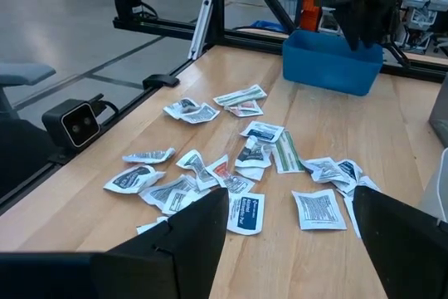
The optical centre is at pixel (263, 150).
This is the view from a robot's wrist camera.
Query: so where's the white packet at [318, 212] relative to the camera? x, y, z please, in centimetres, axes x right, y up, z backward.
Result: (5.7, -6.4, -27.9)
